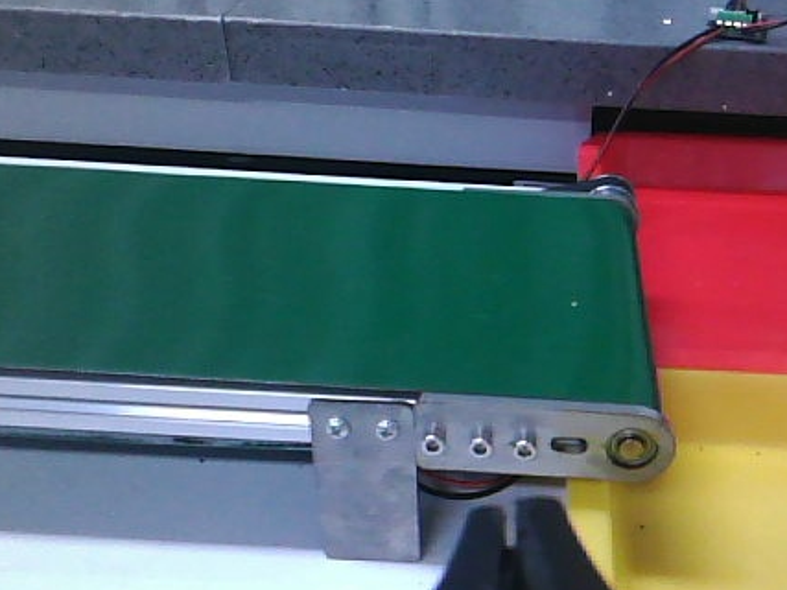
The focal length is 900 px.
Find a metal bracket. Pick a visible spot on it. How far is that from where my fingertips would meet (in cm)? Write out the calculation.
Where the fingertips would meet: at (524, 574), depth ≈ 11.7 cm
Metal bracket: at (362, 439), depth ≈ 29.2 cm
Forward = object depth - fingertip depth = 29.2 - 11.7 = 17.5 cm
Right of the fingertips ≈ -5.1 cm
Down from the fingertips ≈ 0.4 cm
Straight-line distance = sqrt(forward^2 + right^2 + down^2) = sqrt(17.5^2 + (-5.1)^2 + 0.4^2) = 18.2 cm
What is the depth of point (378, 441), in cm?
29.2
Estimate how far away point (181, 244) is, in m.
0.364
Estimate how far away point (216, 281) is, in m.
0.341
